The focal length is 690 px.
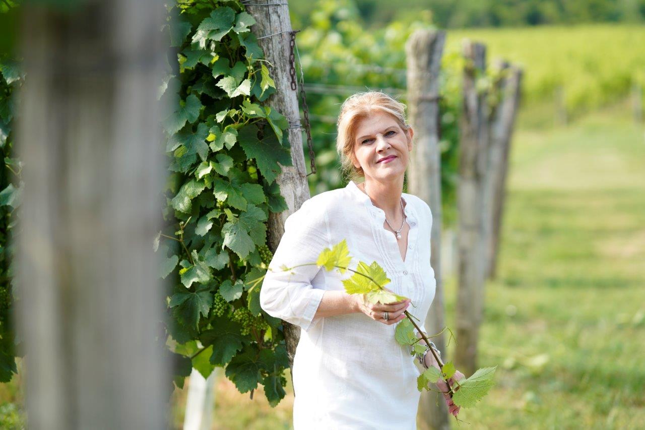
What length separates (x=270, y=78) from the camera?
2.31 meters

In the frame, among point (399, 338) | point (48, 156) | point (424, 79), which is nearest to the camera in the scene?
point (48, 156)

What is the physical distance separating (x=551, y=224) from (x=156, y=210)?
13.6 metres

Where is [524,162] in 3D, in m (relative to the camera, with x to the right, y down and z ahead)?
(6.96, -1.81, 23.86)

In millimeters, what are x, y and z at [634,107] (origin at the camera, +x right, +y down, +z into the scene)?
(13003, -4492, 28797)

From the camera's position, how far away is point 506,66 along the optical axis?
696 centimetres

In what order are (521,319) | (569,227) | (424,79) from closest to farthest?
(424,79) → (521,319) → (569,227)

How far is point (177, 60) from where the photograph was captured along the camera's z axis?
2.46 metres

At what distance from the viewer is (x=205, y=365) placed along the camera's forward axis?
8.91 feet

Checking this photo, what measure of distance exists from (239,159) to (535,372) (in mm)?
3900

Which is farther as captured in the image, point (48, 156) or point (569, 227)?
point (569, 227)

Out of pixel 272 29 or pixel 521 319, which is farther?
pixel 521 319

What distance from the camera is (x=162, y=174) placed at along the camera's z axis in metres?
1.02

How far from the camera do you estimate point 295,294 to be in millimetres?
2004

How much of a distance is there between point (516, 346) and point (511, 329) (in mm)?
537

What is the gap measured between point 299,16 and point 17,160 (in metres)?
4.16

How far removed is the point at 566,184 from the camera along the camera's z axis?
1922 cm

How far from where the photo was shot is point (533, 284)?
8852 mm

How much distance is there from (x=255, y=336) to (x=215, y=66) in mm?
972

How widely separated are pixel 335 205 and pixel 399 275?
0.96ft

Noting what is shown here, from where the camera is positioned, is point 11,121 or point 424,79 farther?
point 424,79

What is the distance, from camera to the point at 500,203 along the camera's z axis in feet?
28.9

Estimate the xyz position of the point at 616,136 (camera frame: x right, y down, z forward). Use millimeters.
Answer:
(11085, -2969, 26109)
